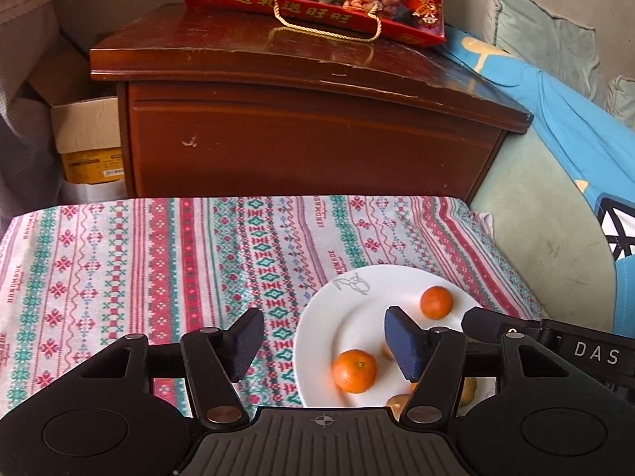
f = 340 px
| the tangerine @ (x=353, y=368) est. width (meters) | 0.03 |
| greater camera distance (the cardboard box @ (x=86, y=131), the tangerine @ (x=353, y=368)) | cardboard box |
